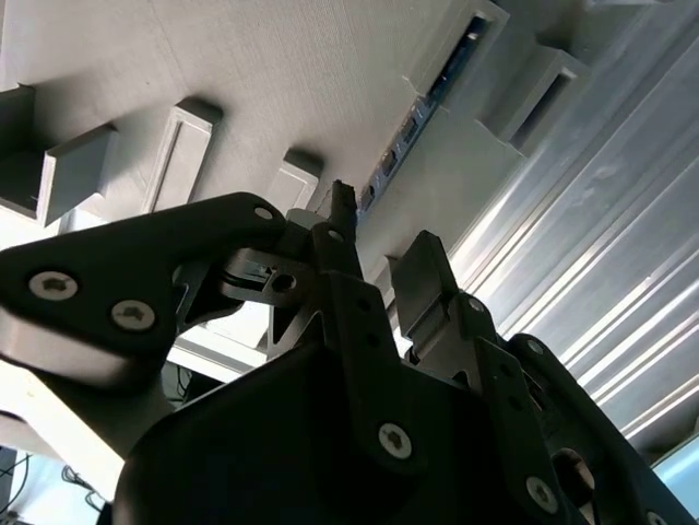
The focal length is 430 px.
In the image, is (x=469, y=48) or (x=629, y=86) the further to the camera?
(x=629, y=86)

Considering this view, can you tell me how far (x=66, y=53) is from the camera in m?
0.170

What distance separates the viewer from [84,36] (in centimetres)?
16.6

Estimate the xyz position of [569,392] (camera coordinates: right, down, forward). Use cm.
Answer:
(5.6, 3.4, 10.9)

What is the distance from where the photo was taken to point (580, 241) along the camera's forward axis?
21.1 cm

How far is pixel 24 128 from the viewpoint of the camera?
182 mm

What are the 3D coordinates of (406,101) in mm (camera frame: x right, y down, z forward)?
(24, -64, 175)

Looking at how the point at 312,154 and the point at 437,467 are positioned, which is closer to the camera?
the point at 437,467

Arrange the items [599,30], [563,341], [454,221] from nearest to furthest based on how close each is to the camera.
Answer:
[599,30], [454,221], [563,341]

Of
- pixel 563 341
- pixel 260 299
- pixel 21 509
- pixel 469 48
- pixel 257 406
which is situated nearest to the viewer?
pixel 257 406

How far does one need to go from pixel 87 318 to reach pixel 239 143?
0.439 feet

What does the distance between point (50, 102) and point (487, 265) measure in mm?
212

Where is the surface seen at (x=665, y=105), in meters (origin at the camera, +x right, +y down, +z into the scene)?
(0.131, -0.063, 0.177)

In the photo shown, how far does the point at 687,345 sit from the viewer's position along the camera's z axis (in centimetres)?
24.3

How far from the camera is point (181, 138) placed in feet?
0.579

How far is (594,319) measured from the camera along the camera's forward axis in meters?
0.237

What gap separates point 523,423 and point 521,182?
139 mm

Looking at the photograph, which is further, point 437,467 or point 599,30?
point 599,30

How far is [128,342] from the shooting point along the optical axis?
0.066 metres

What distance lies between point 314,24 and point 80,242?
0.407 feet

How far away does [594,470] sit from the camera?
92 mm

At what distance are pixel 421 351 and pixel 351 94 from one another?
0.106 m

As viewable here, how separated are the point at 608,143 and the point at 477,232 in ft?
0.220
